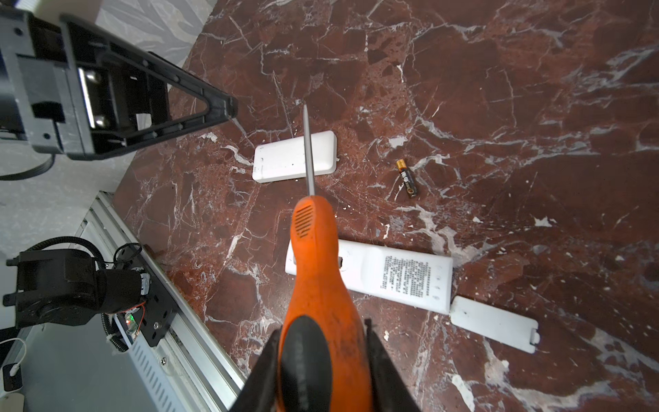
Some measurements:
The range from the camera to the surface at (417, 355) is 22.5 centimetres.
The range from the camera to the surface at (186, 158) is 45.5 centimetres.
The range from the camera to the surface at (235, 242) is 35.4 centimetres.
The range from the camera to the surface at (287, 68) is 39.4 centimetres.
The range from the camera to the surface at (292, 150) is 32.4 centimetres.
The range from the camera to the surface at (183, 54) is 59.0 centimetres.
